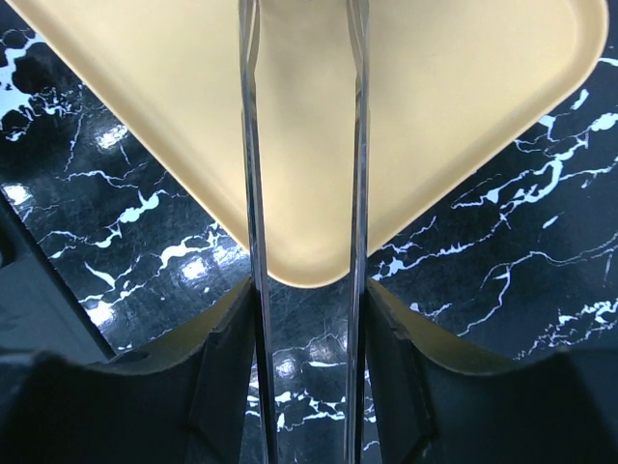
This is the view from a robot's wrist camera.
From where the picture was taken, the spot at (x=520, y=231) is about 22.7 centimeters away.
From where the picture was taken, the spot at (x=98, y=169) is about 22.2 centimeters away.
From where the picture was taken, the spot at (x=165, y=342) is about 8.4 centimeters away.
